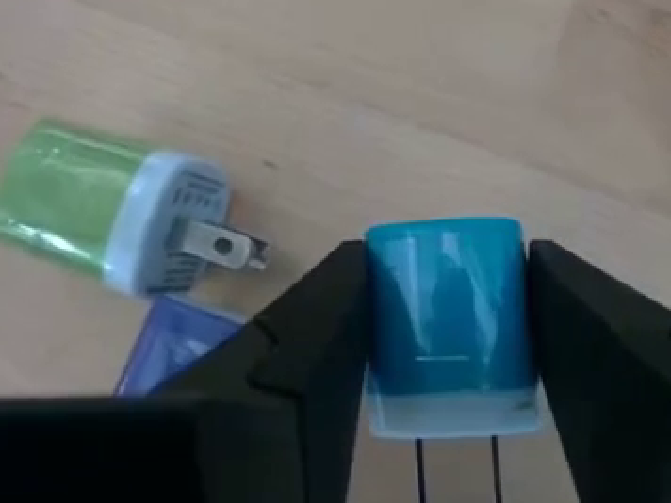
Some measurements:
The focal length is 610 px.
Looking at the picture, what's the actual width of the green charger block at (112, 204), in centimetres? around 2.7 centimetres
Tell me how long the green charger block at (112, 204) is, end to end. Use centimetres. around 5.2 centimetres
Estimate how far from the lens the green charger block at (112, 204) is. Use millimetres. around 111 millimetres
